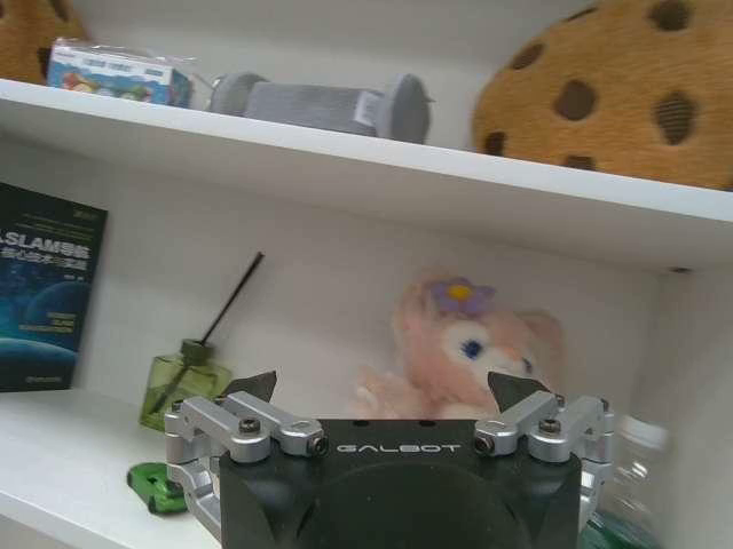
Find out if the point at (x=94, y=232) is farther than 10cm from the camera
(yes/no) no
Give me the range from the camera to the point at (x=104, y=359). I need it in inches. 3.1in
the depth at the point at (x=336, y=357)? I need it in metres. 0.067m
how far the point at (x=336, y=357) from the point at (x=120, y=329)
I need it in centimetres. 3.9cm
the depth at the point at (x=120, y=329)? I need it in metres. 0.077m
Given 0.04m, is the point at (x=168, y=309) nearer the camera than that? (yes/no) no
